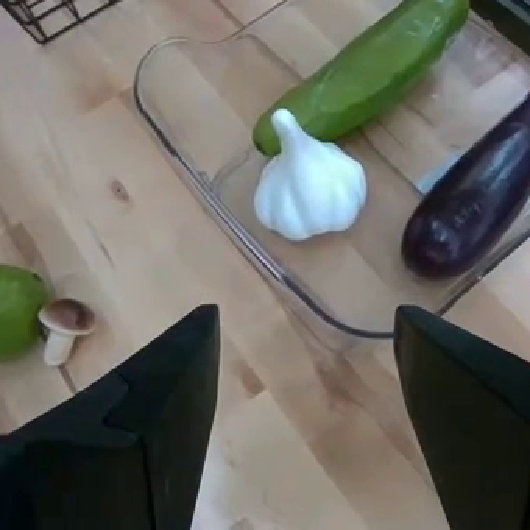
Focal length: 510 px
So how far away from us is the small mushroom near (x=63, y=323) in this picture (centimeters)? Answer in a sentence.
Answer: The small mushroom near (x=63, y=323) has a depth from the camera of 26.8cm.
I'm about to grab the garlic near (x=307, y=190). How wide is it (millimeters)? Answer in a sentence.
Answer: The real width of the garlic near (x=307, y=190) is roughly 57mm.
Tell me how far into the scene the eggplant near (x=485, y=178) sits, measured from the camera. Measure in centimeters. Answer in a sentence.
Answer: Measured from the camera, the eggplant near (x=485, y=178) is 26.4cm away.
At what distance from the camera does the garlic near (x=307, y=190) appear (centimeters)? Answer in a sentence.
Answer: The distance between the lens and the garlic near (x=307, y=190) is 25.7cm.
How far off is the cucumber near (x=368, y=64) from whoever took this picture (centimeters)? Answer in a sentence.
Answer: The distance from the camera to the cucumber near (x=368, y=64) is 29.0cm.
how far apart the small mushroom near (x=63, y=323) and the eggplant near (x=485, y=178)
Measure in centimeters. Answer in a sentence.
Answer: The vector from the small mushroom near (x=63, y=323) to the eggplant near (x=485, y=178) has a length of 23.6cm.
